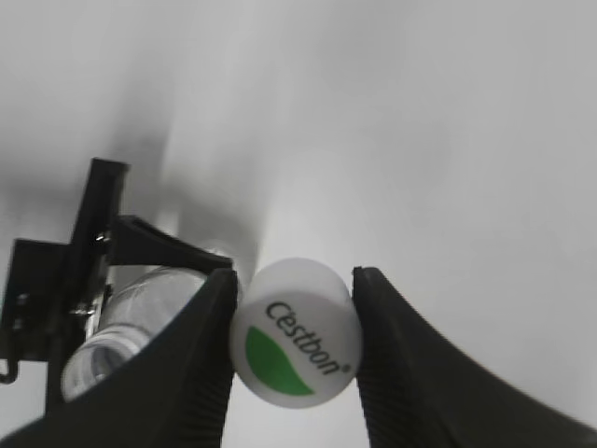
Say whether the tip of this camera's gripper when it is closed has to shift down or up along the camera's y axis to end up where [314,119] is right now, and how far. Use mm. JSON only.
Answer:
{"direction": "up", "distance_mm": 84}

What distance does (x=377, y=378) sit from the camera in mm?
93

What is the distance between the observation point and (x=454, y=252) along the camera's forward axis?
315 mm

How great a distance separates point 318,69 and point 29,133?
20.6 centimetres

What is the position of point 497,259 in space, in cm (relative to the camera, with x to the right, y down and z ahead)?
(13.4, 3.6, 31.4)

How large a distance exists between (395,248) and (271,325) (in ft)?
0.76

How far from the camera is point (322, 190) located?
315mm

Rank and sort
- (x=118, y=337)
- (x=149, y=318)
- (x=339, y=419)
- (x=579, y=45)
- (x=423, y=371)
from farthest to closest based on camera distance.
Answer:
(x=339, y=419)
(x=579, y=45)
(x=149, y=318)
(x=118, y=337)
(x=423, y=371)

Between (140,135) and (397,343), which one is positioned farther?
(140,135)

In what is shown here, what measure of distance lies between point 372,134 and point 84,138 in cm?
19.9

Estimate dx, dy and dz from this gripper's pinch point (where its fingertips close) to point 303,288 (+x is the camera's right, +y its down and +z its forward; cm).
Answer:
(0.2, -0.8, -2.6)

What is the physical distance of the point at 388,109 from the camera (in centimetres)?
30.6

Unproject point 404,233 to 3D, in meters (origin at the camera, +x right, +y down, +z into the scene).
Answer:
(0.072, 0.019, 0.316)

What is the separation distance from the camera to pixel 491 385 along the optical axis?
0.228ft

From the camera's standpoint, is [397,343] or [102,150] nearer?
[397,343]

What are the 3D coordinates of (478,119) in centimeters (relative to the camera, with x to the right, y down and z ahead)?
(11.8, -5.8, 30.4)

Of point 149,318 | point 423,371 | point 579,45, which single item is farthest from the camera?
point 579,45

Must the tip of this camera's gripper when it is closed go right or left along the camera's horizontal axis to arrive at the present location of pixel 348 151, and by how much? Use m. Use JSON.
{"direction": "right", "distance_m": 0.034}

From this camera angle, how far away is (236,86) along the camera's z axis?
0.31 metres

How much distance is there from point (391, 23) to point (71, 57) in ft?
0.71

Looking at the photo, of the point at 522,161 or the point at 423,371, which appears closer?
the point at 423,371

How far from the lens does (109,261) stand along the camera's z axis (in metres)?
0.25

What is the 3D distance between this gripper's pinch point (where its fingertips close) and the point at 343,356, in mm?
27

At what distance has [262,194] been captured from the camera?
31.8cm

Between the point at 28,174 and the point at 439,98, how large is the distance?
28.9 cm

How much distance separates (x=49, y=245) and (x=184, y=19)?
170mm

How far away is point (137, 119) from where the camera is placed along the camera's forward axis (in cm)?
31.6
